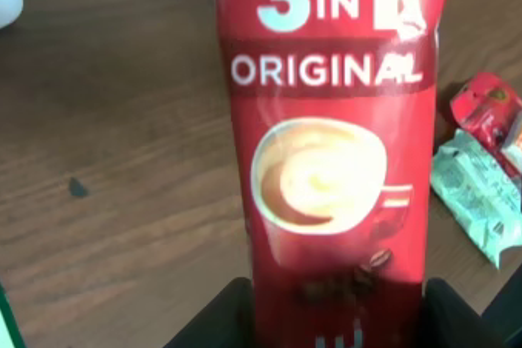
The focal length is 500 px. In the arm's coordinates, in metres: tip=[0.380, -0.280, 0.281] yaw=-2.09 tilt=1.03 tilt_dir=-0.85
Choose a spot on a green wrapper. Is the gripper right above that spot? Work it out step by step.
Green wrapper: at (476, 197)
Spot straight below the gripper: (328, 304)
Offset right in the picture ~ 0.305 m
Offset up in the picture ~ 0.160 m
Picture right, in the arm's axes = (cos(yaw), sin(yaw)) = (cos(-2.09), sin(-2.09)) = (-0.496, -0.868)
Picture up, in the arm's axes = (-sin(yaw), cos(yaw)) = (0.868, -0.496)
Move = offset right * picture right + offset up * picture up = 0.305 * (-0.496, -0.868) + 0.160 * (0.868, -0.496) = (-0.012, -0.344) m
Target = tip + move = (0.380, -0.280) + (-0.012, -0.344) = (0.368, -0.624) m
Distance to move = sqrt((-0.012)**2 + (-0.344)**2) = 0.344 m
Lined up (within 0.02 m)? 0.344 >= 0.02, so no
